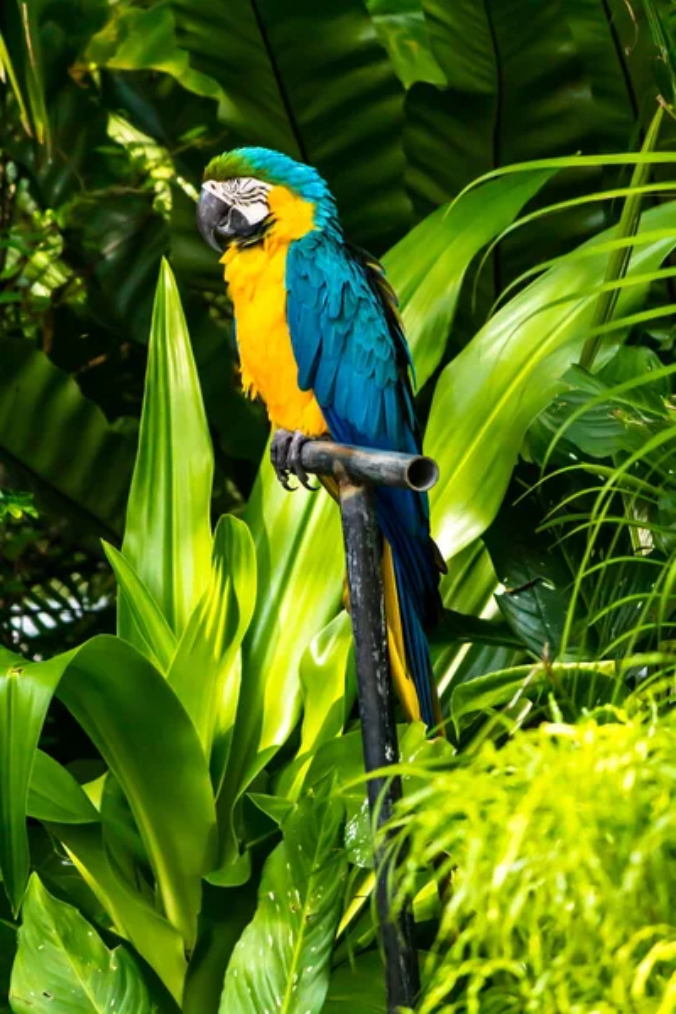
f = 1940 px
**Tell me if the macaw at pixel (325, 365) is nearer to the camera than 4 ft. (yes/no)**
No

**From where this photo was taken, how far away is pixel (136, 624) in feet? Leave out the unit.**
10.1

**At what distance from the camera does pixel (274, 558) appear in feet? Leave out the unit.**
10.4

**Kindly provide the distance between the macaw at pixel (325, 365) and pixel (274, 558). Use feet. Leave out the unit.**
2.1

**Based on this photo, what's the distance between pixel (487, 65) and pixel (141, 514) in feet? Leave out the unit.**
3.8

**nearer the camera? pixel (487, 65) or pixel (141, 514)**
pixel (141, 514)

